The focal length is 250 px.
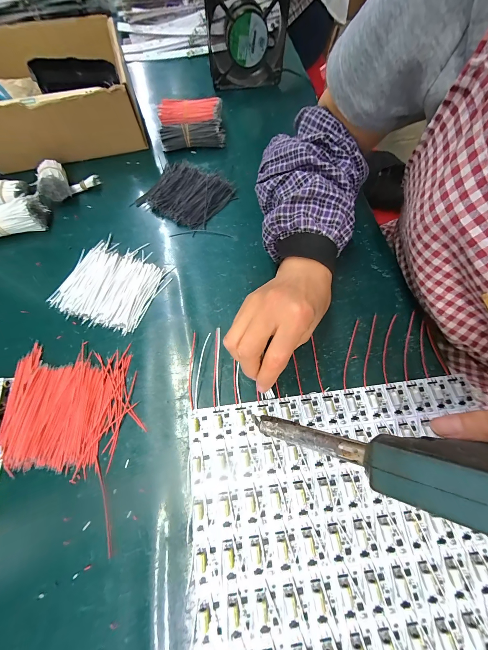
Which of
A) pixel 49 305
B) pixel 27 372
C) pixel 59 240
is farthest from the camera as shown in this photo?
pixel 59 240

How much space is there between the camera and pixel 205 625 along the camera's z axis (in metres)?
0.19

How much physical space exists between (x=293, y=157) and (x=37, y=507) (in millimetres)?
424

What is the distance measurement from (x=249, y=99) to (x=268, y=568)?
2.129 ft

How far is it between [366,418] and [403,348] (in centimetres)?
9.2

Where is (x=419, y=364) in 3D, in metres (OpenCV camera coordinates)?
(0.190, 0.043, 0.272)

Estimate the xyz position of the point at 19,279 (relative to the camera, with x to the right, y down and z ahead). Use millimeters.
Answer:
(-274, -56, 307)

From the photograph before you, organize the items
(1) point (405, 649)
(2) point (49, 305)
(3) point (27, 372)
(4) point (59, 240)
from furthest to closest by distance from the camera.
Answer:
(4) point (59, 240)
(2) point (49, 305)
(3) point (27, 372)
(1) point (405, 649)

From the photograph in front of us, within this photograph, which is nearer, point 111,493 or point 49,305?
point 111,493

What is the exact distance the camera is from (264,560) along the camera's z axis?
207mm

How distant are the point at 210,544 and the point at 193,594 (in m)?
0.03

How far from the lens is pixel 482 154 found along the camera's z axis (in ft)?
0.52

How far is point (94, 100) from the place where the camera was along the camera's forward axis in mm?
307

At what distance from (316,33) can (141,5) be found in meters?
0.60

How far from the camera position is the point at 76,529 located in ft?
0.70

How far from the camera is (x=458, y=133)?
17.6cm

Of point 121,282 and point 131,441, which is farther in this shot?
point 121,282

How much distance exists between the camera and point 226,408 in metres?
0.25

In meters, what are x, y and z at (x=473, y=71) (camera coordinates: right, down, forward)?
(0.147, -0.163, 0.161)

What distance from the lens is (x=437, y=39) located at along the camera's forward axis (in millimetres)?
174

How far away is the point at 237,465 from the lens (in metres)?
0.23

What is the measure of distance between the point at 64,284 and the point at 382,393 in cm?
37.4

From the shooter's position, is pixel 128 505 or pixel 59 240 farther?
pixel 59 240
